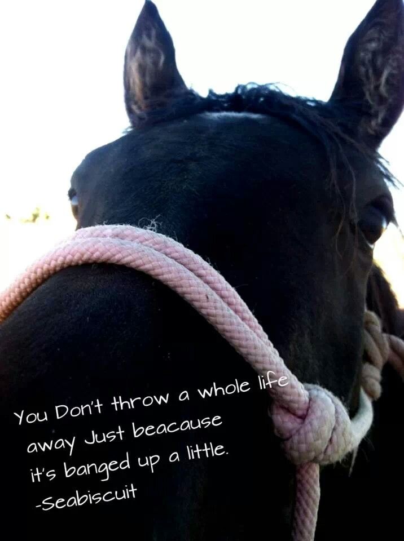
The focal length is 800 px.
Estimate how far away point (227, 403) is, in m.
0.397
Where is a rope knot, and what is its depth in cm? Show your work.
Pixel: (315, 429)
Edge pixels: (274, 427), (351, 430)
Size in pixels = sqrt((351 - 274)**2 + (430 - 427)**2) = 77 px
Physical size ~ 4.0 cm
Distance from the camera = focal length * physical size / size in pixels = 800 * 4.0 / 77 = 41.6 cm
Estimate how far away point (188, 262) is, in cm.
40.0
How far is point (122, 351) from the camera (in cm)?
37.3
